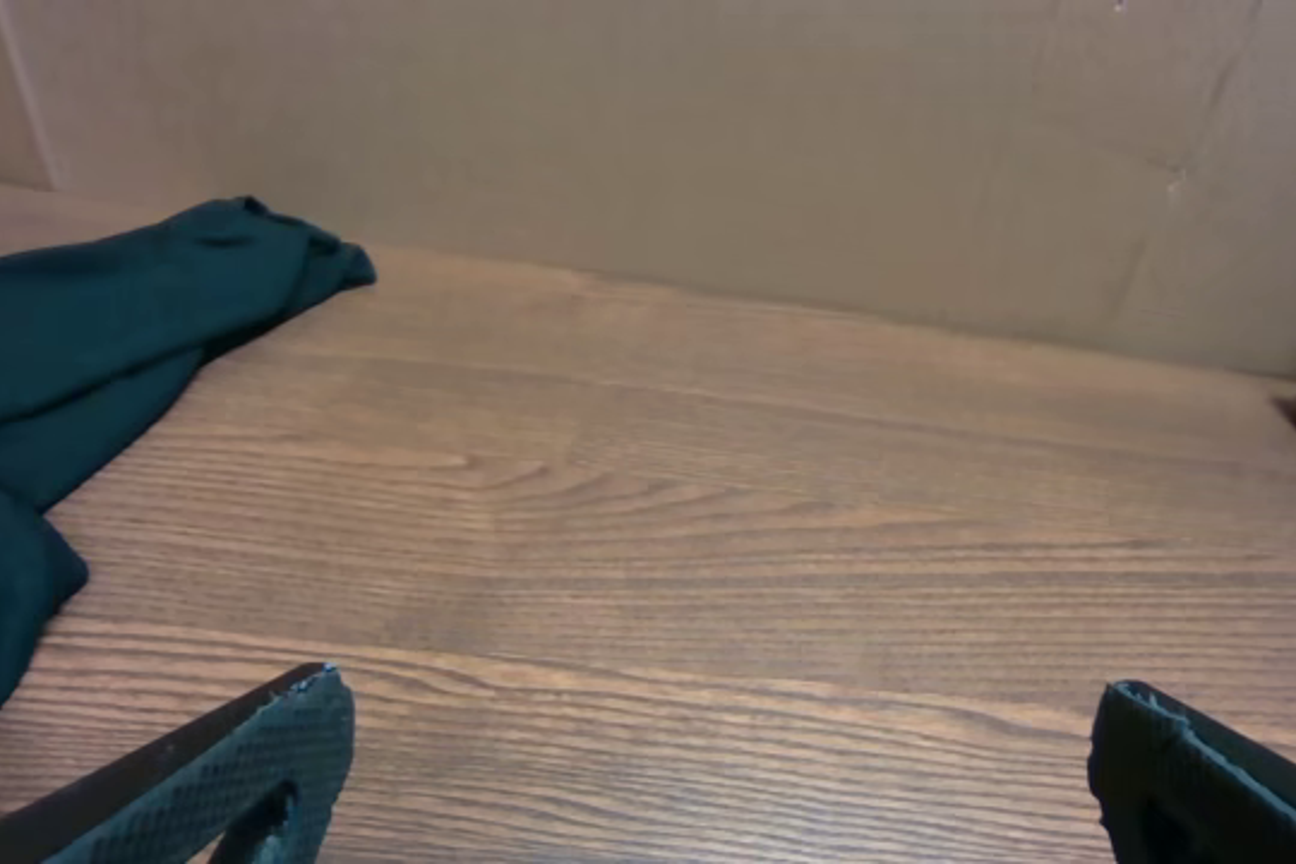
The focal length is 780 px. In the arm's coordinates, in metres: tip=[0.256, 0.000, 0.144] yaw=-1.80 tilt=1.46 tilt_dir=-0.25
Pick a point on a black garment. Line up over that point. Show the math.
Black garment: at (92, 320)
Going straight down, the gripper lands: below the picture
Offset right in the picture ~ -0.293 m
Offset up in the picture ~ 0.286 m
Picture right, in the arm's axes = (cos(yaw), sin(yaw)) = (cos(-1.80), sin(-1.80)) = (-0.227, -0.974)
Picture up, in the arm's axes = (-sin(yaw), cos(yaw)) = (0.974, -0.227)
Move = offset right * picture right + offset up * picture up = -0.293 * (-0.227, -0.974) + 0.286 * (0.974, -0.227) = (0.345, 0.220) m
New position = tip + move = (0.256, 0.000) + (0.345, 0.220) = (0.601, 0.220) m
Distance to move = sqrt(0.345**2 + 0.220**2) = 0.409 m
Already lined up (within 0.02 m)? 0.409 >= 0.02, so no
